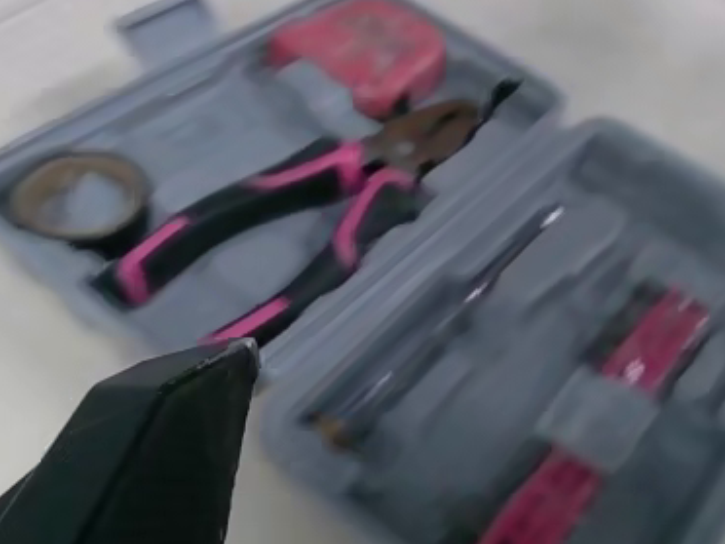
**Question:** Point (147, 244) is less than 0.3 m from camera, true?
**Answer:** Yes

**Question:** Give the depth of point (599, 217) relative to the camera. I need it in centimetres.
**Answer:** About 27.0 cm.

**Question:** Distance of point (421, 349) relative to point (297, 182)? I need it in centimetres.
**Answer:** They're about 7.3 cm apart.

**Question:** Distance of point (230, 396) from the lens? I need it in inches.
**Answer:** The camera is 3.7 in from point (230, 396).

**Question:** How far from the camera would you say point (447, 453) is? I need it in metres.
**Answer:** Depth: 0.211 m.

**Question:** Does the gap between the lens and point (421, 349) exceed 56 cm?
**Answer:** No

